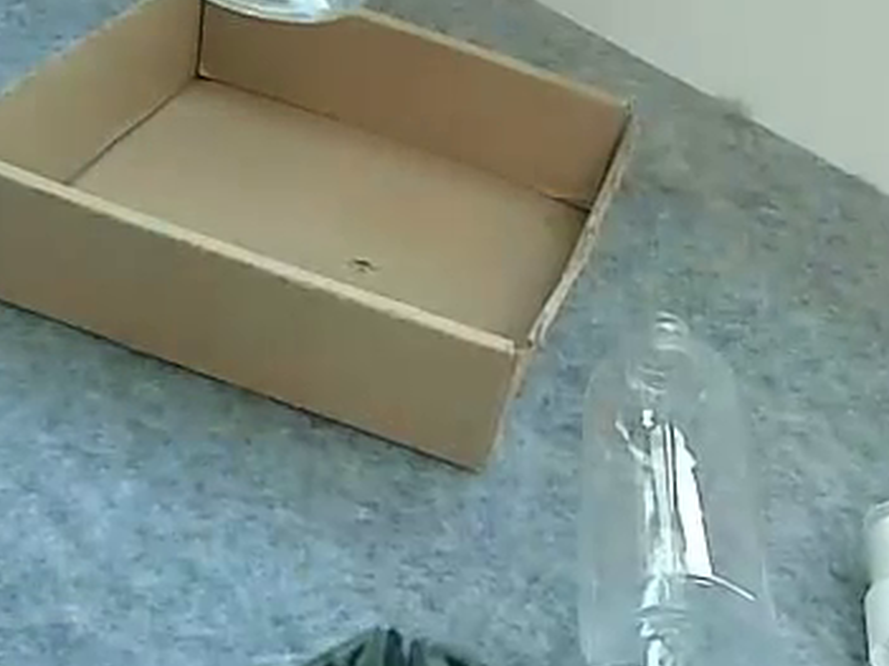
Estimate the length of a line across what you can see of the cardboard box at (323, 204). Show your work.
Physical span: about 16.7 cm
Edges: (6, 92), (565, 290)
Span in pixels = sqrt((565 - 6)^2 + (290 - 92)^2) = 593 px
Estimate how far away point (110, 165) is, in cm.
35.0
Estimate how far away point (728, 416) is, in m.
0.329
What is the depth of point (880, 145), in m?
0.451
